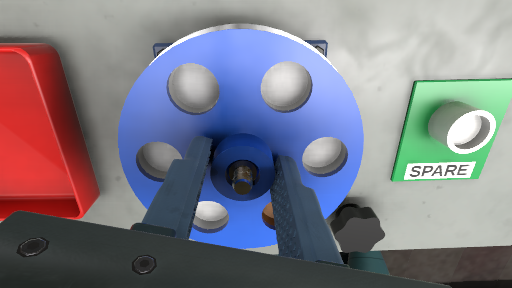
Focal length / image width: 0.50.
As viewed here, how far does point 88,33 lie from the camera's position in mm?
181

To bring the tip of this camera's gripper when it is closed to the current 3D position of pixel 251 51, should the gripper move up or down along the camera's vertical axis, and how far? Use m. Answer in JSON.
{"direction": "up", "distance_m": 0.055}

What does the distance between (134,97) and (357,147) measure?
12.5cm

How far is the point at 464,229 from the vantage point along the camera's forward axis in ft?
0.89

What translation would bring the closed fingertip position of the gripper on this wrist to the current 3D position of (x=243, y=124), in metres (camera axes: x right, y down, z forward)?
(0.001, -0.021, -0.008)

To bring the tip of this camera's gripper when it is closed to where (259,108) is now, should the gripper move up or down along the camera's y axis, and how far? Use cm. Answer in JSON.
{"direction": "up", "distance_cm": 2.9}

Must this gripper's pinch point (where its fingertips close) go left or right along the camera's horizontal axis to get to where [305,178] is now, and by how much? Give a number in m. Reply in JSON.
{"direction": "right", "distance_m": 0.038}

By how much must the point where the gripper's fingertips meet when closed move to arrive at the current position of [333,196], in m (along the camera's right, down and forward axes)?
(0.057, 0.023, 0.015)

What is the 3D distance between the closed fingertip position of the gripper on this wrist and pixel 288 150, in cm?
2.7

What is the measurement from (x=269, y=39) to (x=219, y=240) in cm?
13.1

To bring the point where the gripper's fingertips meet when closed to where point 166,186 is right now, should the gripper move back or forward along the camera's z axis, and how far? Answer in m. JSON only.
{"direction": "back", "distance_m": 0.055}

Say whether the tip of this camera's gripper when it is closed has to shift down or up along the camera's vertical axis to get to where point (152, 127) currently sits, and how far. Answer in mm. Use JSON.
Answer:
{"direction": "up", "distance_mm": 19}

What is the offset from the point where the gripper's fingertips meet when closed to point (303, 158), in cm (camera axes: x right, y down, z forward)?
(3.8, -0.1, 1.6)

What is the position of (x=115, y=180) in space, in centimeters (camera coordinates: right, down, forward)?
(-12.3, 3.2, 23.1)

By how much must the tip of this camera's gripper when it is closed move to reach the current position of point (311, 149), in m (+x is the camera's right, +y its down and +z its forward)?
(0.043, -0.007, 0.014)

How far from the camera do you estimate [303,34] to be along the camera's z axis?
186 millimetres

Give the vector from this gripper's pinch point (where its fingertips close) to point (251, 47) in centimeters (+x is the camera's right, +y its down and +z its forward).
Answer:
(0.6, -5.6, -2.5)

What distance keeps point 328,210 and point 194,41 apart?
128mm

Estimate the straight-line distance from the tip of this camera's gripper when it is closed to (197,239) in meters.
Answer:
0.07

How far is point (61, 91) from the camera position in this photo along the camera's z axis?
185 millimetres
